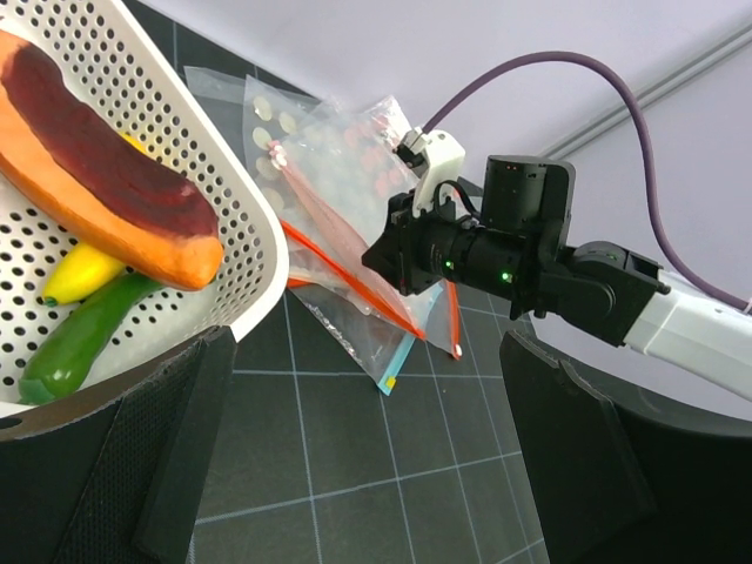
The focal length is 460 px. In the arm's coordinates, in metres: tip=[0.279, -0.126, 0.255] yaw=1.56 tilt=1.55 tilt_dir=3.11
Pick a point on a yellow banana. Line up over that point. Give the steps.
Yellow banana: at (87, 269)
Going straight down, the gripper lands at: (110, 487)
Gap right in the picture ≈ -0.066 m
Gap up in the picture ≈ 0.117 m
Picture right, in the arm's axes = (cos(yaw), sin(yaw)) = (cos(1.56), sin(1.56)) = (0.011, 1.000)
Picture up, in the arm's axes = (-sin(yaw), cos(yaw)) = (-1.000, 0.011)
Move = gap right * picture right + gap up * picture up = -0.066 * (0.011, 1.000) + 0.117 * (-1.000, 0.011) = (-0.118, -0.065) m
New position = tip + move = (0.279, -0.126) + (-0.118, -0.065) = (0.161, -0.191) m
Length of the move = sqrt((-0.118)^2 + (-0.065)^2) = 0.135 m
Already lined up (within 0.02 m)? 0.135 >= 0.02, so no
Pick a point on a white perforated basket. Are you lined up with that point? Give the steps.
White perforated basket: at (115, 71)
Going straight down, the gripper lands at: (110, 487)
Gap right in the picture ≈ -0.112 m
Gap up in the picture ≈ 0.278 m
Picture right, in the arm's axes = (cos(yaw), sin(yaw)) = (cos(1.56), sin(1.56)) = (0.011, 1.000)
Picture up, in the arm's axes = (-sin(yaw), cos(yaw)) = (-1.000, 0.011)
Move = gap right * picture right + gap up * picture up = -0.112 * (0.011, 1.000) + 0.278 * (-1.000, 0.011) = (-0.279, -0.109) m
New position = tip + move = (0.279, -0.126) + (-0.279, -0.109) = (0.000, -0.235) m
Length of the move = sqrt((-0.279)^2 + (-0.109)^2) = 0.300 m
Lined up (within 0.02 m)? 0.300 >= 0.02, so no
